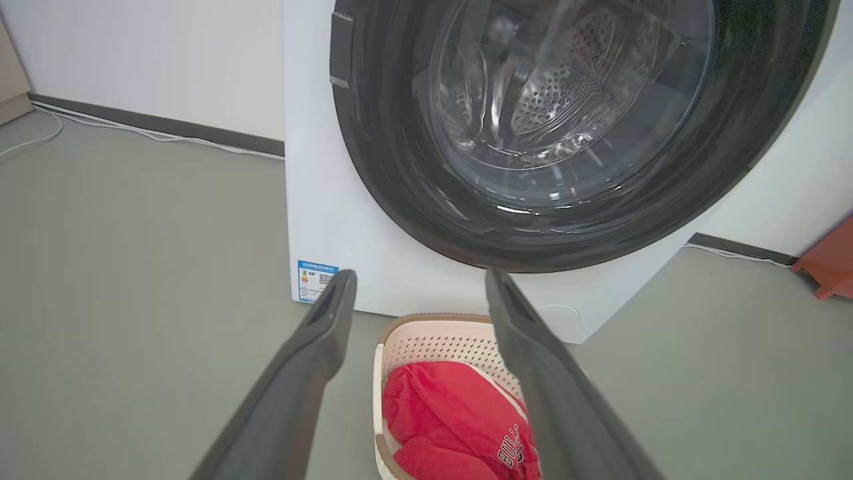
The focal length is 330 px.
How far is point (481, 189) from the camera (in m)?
0.44
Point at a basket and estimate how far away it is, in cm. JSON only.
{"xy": [428, 337], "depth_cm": 51.4}
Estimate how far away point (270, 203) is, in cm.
80.3
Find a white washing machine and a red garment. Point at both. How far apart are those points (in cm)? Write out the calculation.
White washing machine: pixel (525, 135), depth ≈ 42.9 cm
Red garment: pixel (457, 424), depth ≈ 45.5 cm
Difference in the image plane ≈ 40.8 cm
Depth difference = 45.5 - 42.9 = 2.6 cm
Total distance = √(difference in the image plane² + depth difference²) = √(40.8² + 2.6²) = 40.9 cm
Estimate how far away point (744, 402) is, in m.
0.67
